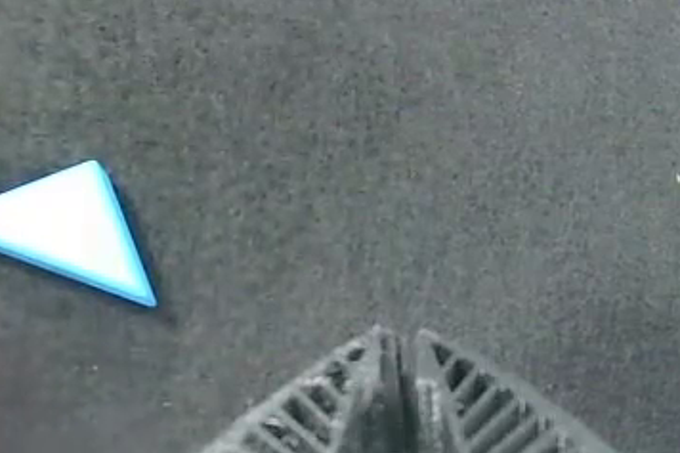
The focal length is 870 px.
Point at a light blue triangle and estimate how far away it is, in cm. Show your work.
Pixel: (62, 232)
Endpoints: (45, 270), (84, 163)
Size in the image = √((84 − 45)² + (270 − 163)²) = 114 px
True size ≈ 2.4 cm
Distance = focal length × true size / size in the image = 870 × 2.4 / 114 = 18.3 cm
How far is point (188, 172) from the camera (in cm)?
19.4
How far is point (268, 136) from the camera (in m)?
0.198
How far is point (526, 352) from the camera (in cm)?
18.6
